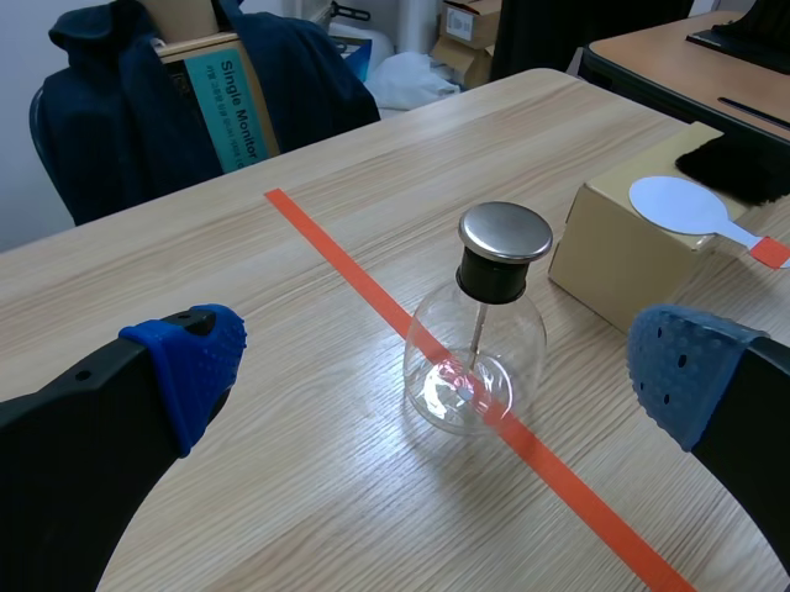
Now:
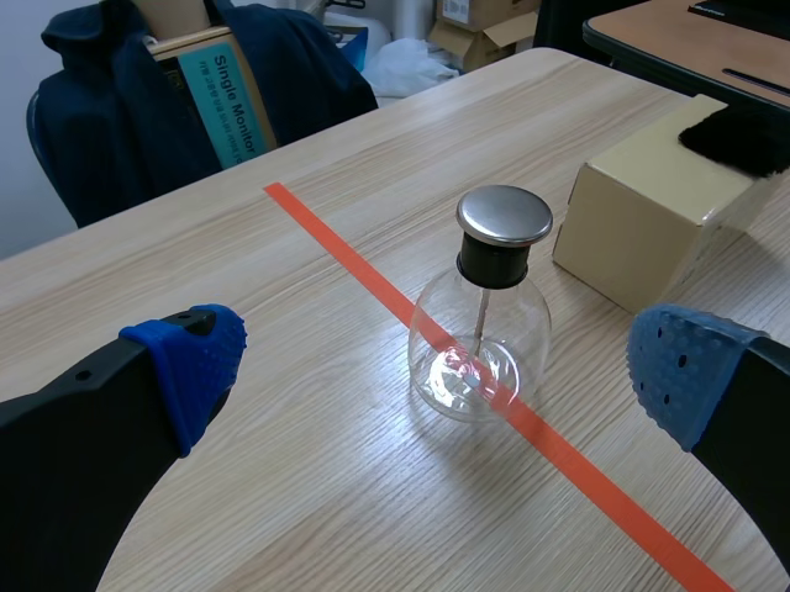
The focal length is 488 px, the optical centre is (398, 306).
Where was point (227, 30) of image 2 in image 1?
[235, 36]
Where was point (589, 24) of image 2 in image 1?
[590, 47]
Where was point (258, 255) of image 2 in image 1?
[257, 261]
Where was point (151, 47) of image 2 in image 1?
[158, 49]
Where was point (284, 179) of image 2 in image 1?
[285, 186]
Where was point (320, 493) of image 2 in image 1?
[310, 501]
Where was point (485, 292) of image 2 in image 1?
[483, 307]
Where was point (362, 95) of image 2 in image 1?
[365, 106]
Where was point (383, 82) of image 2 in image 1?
[385, 93]
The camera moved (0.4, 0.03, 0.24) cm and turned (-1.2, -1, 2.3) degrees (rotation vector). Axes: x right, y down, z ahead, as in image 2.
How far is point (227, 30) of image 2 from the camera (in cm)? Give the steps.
Match in image 1: (235, 36)
Lens distortion: small
Corrected for the turn = (235, 36) rotated by (1.2, 1, -2.3) degrees = (232, 31)
Disparity in x = 232 − 227 = 5 px, too small to triangulate
Depth ≈ 54.9 cm
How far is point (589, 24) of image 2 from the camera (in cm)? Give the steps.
Match in image 1: (590, 47)
Lens distortion: small
Corrected for the turn = (590, 47) rotated by (1.2, 1, -2.3) degrees = (591, 24)
Disparity in x = 591 − 589 = 2 px, too small to triangulate
Depth ≈ 82.6 cm
